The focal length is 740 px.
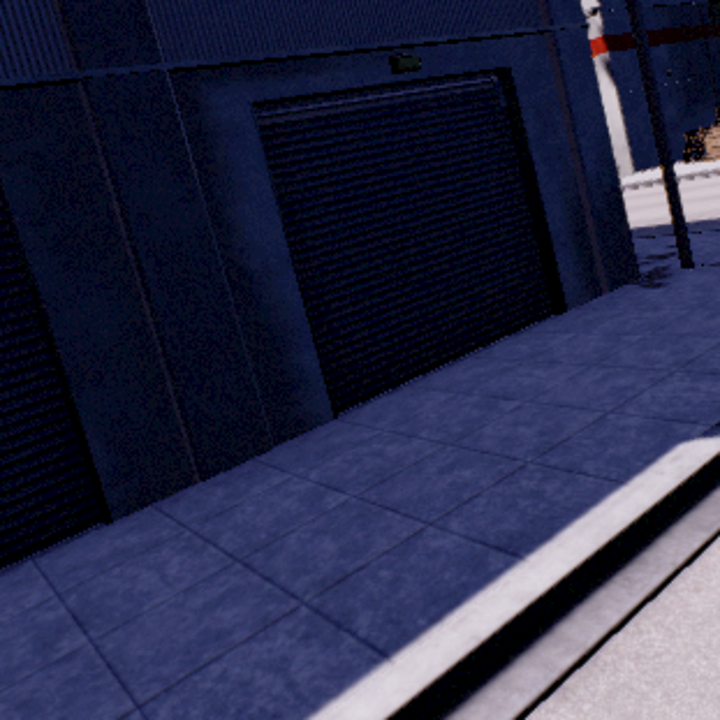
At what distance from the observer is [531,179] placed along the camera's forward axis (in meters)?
12.5

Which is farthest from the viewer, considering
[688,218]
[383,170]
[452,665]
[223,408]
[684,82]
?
[684,82]

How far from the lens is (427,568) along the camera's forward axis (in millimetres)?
5925

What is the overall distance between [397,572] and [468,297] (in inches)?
272

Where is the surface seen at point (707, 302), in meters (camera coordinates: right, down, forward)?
(5.36, -0.91, 10.81)

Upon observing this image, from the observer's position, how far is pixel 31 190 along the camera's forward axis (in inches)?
332

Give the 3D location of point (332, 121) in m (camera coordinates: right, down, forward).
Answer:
(-0.38, -3.55, 10.66)

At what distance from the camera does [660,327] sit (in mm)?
10213

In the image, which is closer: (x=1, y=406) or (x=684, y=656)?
(x=684, y=656)

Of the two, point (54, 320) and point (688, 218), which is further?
point (688, 218)

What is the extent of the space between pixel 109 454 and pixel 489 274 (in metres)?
6.53

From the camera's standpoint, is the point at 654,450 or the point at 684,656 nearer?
the point at 684,656

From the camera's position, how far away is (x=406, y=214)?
11438 millimetres

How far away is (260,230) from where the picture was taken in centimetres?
984

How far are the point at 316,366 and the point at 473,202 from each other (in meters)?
4.08

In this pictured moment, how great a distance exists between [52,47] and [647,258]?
12.1m

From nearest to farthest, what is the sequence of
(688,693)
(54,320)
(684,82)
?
(688,693), (54,320), (684,82)

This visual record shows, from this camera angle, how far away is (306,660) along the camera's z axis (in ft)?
17.3

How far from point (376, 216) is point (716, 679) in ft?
26.7

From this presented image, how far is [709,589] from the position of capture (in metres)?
5.04

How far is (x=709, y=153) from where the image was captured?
3837 centimetres

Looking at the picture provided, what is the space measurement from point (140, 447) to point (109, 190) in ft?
9.90

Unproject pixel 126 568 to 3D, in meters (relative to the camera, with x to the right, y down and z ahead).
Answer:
(-2.14, 1.89, 7.65)
